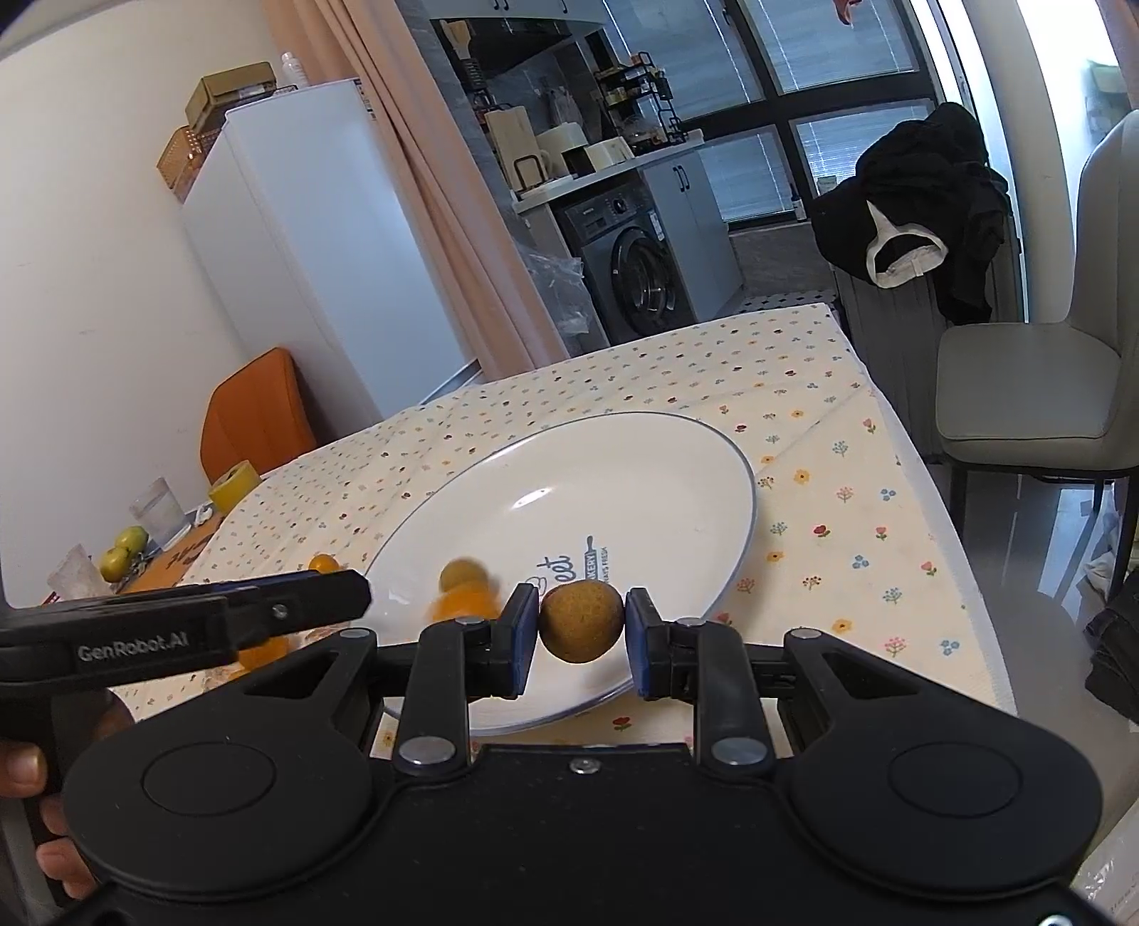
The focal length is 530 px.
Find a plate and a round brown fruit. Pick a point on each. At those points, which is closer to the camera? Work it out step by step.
Plate: at (641, 471), depth ~ 28.7 cm
Round brown fruit: at (581, 622), depth ~ 12.5 cm
Comparison: 12.5 < 28.7
Closer to the camera: round brown fruit
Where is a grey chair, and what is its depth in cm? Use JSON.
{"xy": [1026, 399], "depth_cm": 62.3}
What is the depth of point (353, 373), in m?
1.07
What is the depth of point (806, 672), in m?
0.08
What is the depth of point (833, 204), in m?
0.91
